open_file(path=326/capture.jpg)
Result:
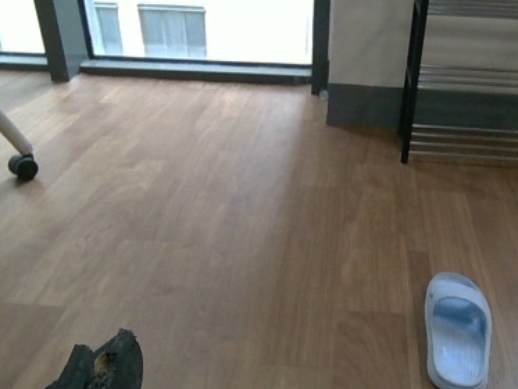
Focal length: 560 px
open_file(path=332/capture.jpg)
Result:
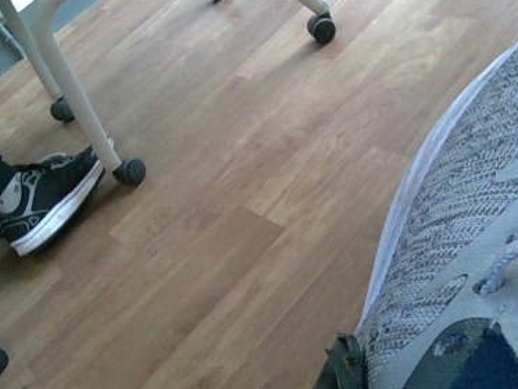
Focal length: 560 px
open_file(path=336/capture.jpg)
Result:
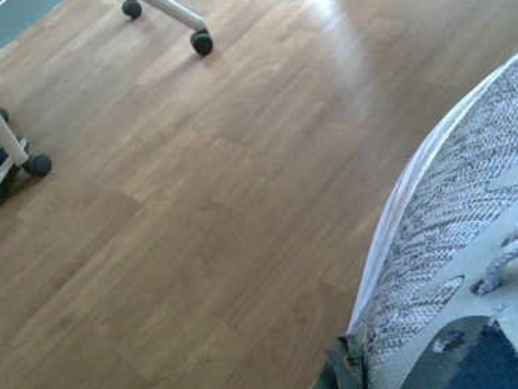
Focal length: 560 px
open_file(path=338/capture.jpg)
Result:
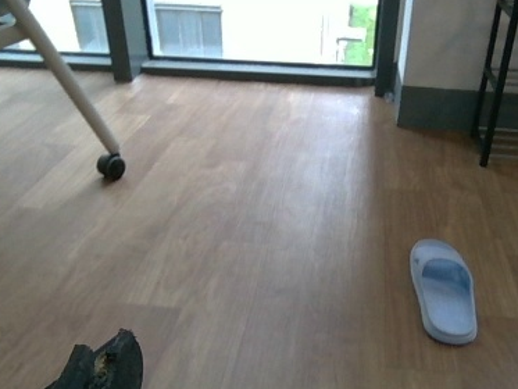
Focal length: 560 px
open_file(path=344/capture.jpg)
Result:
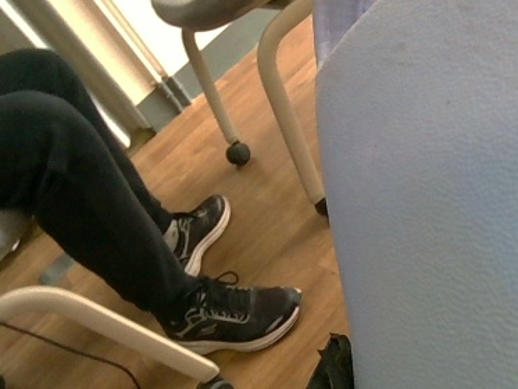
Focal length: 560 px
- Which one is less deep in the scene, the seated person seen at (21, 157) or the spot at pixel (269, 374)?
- The seated person seen at (21, 157).
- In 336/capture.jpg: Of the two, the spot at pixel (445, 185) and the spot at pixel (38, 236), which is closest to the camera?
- The spot at pixel (445, 185).
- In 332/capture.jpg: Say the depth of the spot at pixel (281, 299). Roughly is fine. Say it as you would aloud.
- Seventy-six centimetres.
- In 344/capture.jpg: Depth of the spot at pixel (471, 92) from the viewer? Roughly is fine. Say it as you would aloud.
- Six centimetres.
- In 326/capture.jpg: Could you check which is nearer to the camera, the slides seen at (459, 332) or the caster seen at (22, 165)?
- The slides.
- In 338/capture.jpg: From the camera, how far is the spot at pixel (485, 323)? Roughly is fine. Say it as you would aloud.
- Eighty-one centimetres.
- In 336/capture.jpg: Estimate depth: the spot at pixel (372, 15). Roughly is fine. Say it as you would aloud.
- One hundred seventeen centimetres.
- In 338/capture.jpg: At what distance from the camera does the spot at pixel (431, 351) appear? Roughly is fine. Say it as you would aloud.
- Seventy-seven centimetres.
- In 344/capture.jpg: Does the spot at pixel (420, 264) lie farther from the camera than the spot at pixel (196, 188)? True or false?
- False.
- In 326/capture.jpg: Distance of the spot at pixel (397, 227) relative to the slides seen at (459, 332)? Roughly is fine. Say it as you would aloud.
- Thirty-two centimetres.
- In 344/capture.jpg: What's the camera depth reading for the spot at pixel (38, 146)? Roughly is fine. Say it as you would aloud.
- Seventy-two centimetres.
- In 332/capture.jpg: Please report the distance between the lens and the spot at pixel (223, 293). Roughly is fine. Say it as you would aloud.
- Eighty-two centimetres.
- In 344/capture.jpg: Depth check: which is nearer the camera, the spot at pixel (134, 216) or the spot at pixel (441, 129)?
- The spot at pixel (441, 129).
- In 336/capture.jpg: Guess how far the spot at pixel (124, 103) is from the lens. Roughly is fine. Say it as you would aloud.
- One hundred thirty-eight centimetres.
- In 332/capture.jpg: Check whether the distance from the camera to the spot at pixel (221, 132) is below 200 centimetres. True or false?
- True.
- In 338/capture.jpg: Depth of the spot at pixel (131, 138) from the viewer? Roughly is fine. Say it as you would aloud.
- One hundred fifty centimetres.
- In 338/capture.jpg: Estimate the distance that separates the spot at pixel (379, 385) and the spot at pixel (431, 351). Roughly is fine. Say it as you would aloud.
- Ten centimetres.
